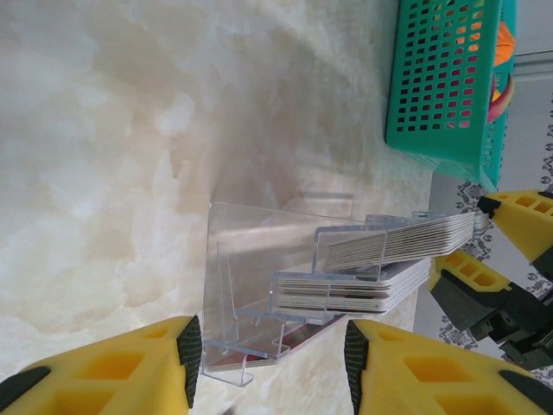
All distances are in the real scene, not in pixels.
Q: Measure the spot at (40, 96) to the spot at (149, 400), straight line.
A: around 4.4 inches
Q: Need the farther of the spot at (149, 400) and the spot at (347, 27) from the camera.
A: the spot at (347, 27)
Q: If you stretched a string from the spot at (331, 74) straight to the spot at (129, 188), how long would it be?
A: around 8.0 inches
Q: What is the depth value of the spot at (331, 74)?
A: around 11.2 inches
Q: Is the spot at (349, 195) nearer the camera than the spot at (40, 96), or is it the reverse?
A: the spot at (40, 96)
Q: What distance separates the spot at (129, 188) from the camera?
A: around 5.9 inches
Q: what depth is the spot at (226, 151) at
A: around 7.7 inches
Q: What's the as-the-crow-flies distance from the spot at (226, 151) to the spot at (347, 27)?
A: around 7.5 inches
